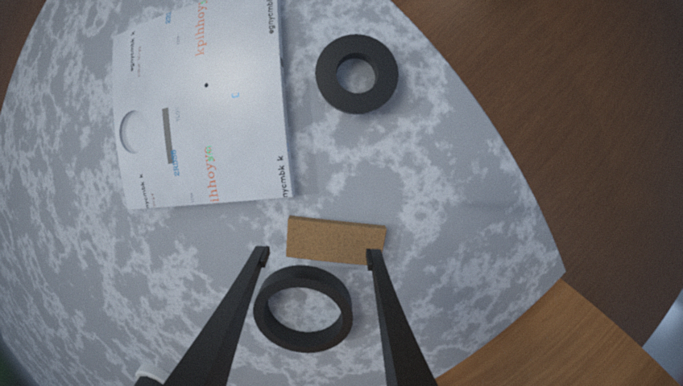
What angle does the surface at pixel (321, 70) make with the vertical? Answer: 90 deg
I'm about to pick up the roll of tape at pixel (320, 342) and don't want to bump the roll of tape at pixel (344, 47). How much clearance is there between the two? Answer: 5.5 in
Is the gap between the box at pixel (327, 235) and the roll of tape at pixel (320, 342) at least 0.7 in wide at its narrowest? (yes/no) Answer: no
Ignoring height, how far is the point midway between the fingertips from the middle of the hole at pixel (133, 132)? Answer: 7.7 in
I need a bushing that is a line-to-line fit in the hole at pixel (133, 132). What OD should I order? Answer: 1.6 in
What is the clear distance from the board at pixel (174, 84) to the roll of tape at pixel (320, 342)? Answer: 2.7 in
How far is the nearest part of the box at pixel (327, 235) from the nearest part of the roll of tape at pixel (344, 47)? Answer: 3.6 in
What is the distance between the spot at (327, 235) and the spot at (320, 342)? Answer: 4.7 in
